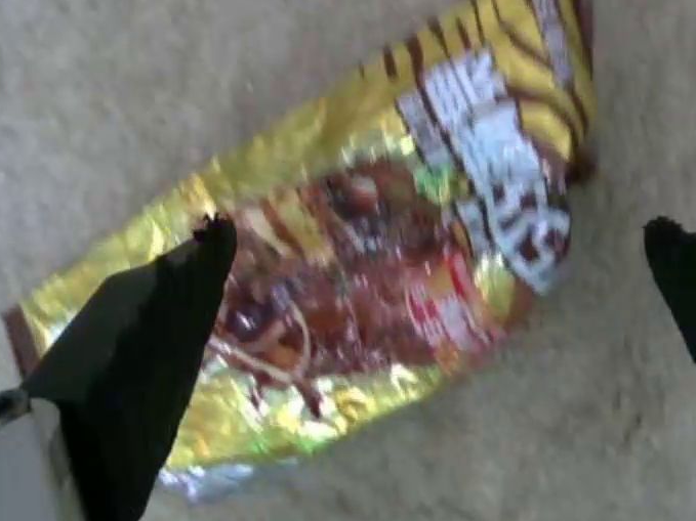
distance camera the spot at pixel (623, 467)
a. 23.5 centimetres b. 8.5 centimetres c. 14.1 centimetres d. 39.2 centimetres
c

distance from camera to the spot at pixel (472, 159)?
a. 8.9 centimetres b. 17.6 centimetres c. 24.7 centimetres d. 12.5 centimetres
d

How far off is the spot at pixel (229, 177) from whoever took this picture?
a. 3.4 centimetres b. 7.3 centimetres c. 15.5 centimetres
c

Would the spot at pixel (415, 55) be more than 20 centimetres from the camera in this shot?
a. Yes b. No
b

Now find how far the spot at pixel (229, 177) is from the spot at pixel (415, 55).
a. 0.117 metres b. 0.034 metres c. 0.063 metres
c

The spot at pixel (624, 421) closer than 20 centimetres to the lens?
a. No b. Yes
b

